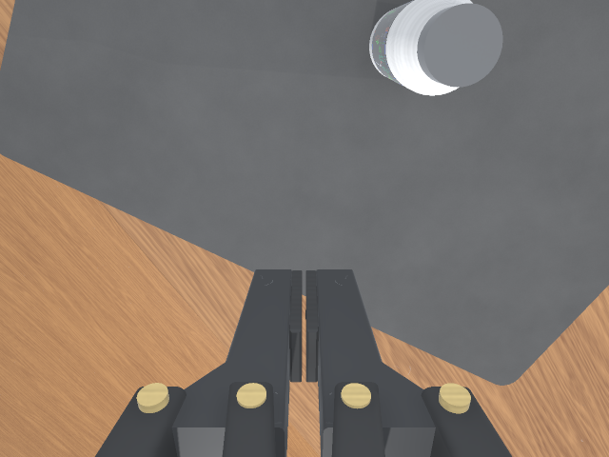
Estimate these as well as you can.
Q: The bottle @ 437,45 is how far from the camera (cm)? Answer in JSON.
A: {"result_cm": 16.5}
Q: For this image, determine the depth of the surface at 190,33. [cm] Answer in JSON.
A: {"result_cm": 28.0}
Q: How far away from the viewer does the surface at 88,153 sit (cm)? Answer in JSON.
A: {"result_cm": 31.5}
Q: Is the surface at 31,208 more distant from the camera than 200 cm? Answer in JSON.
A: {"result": false}
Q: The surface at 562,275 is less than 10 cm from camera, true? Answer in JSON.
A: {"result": false}
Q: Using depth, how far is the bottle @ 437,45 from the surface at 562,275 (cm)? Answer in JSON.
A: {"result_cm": 26.3}
